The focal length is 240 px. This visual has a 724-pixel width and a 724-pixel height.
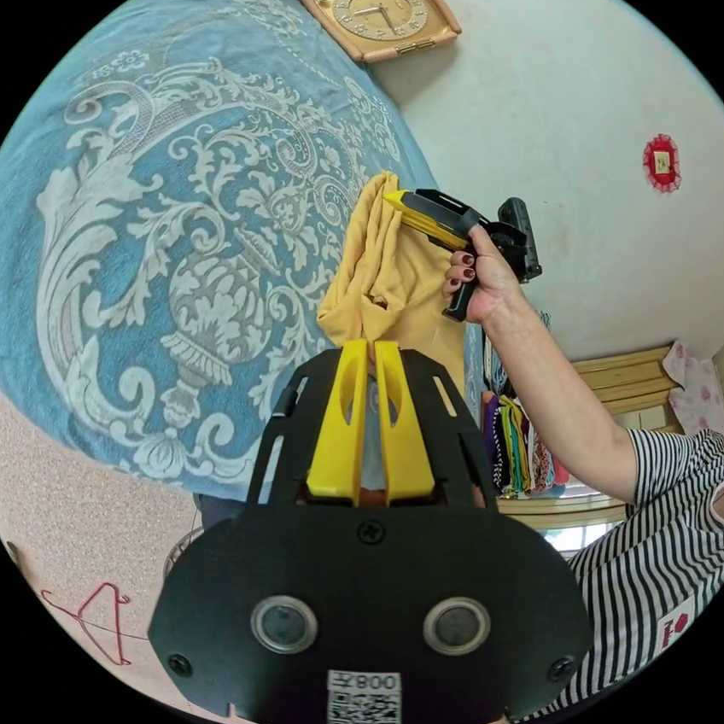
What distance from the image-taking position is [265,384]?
15.1 cm

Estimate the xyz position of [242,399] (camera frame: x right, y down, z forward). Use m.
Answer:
(-0.072, 0.023, 0.135)

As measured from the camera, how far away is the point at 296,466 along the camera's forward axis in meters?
0.068

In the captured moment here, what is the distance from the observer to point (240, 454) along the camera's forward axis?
0.130 meters

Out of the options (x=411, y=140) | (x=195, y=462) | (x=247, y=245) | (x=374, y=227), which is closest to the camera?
(x=195, y=462)

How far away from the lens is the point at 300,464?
68 mm

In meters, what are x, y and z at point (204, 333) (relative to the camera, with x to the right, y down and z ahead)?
(-0.090, -0.015, 0.119)

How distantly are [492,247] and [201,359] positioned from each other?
10.79 inches

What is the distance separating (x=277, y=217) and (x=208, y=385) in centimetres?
14.3

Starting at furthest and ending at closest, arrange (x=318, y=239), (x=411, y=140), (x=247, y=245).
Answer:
1. (x=411, y=140)
2. (x=318, y=239)
3. (x=247, y=245)

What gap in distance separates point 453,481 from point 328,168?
32.8 centimetres

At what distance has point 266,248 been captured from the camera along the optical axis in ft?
0.530

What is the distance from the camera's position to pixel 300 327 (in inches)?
7.26

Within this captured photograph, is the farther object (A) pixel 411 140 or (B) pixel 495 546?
(A) pixel 411 140

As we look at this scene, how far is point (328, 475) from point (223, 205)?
6.92 inches

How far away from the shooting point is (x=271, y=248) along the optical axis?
0.165 meters

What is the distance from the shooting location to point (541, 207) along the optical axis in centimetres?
69.3

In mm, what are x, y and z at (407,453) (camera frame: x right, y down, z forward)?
(14, 29, 71)

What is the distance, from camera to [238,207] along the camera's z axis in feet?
0.456

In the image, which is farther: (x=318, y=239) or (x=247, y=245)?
(x=318, y=239)

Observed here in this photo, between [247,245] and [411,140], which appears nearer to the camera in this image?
[247,245]

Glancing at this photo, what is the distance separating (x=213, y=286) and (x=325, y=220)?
0.496 feet

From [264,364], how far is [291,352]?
0.087 ft
